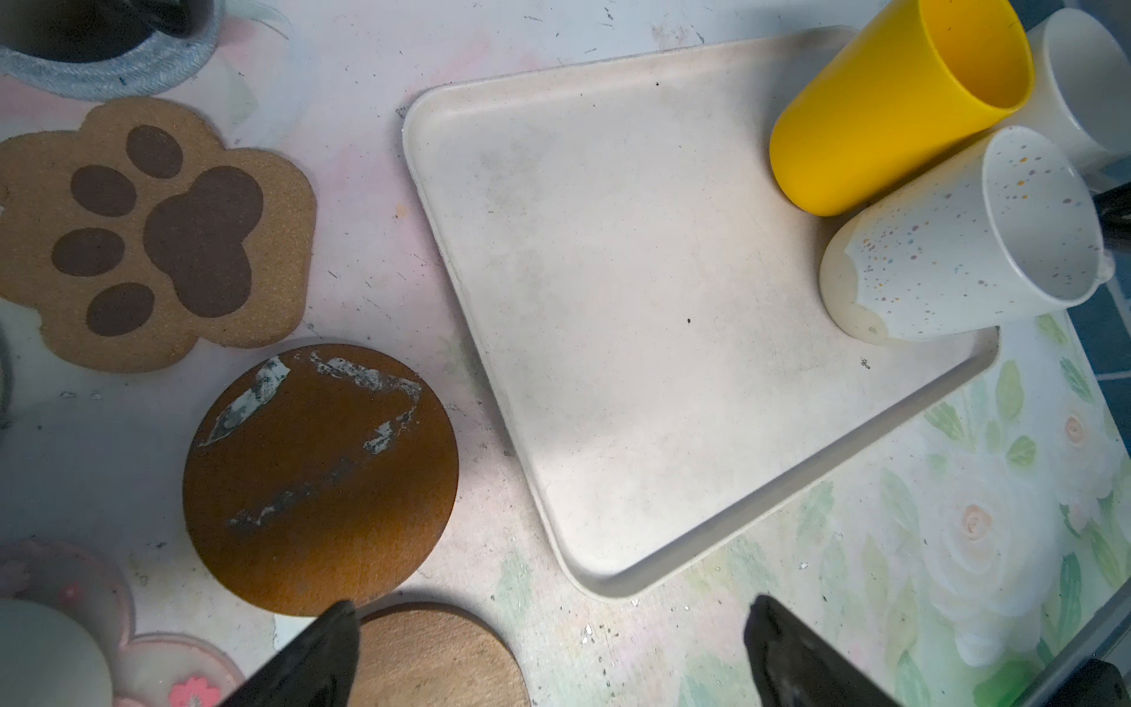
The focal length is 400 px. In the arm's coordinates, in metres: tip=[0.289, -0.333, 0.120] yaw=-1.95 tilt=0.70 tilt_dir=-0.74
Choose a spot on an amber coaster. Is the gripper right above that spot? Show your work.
Amber coaster: pixel (324, 462)
Spot straight below the gripper: (484, 534)
Offset right in the picture ~ -0.072 m
Offset up in the picture ~ 0.033 m
Picture right, in the arm's axes = (cos(yaw), sin(yaw)) = (cos(-1.95), sin(-1.95)) = (-0.370, -0.929)
Picture up, in the arm's axes = (-sin(yaw), cos(yaw)) = (0.929, -0.370)
Move = offset right * picture right + offset up * picture up = -0.072 * (-0.370, -0.929) + 0.033 * (0.929, -0.370) = (0.057, 0.055) m
Goal = tip + move = (0.289, -0.333) + (0.057, 0.055) = (0.346, -0.278) m
Length of the move = sqrt(0.057**2 + 0.055**2) = 0.079 m
Lined up (within 0.02 m)? 0.079 >= 0.02, so no
